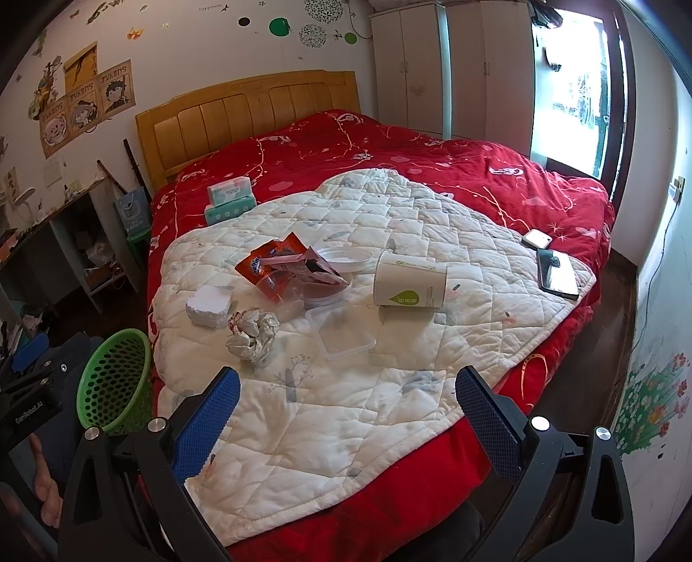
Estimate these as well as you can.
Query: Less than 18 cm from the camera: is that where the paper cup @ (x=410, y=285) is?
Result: No
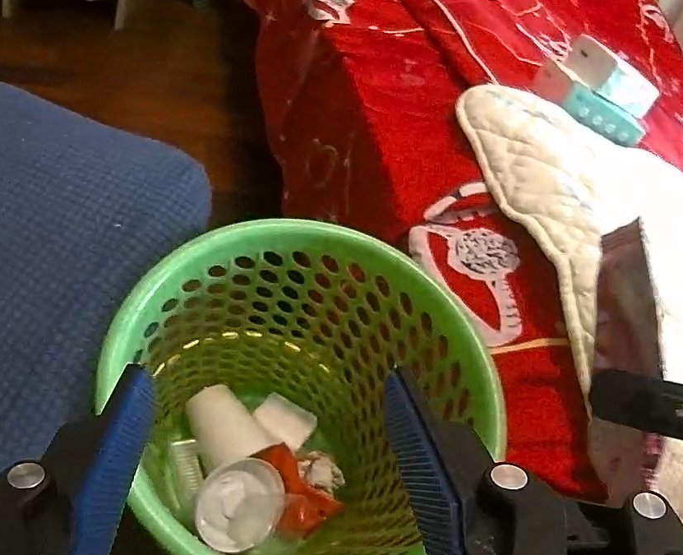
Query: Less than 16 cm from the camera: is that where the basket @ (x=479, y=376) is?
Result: No
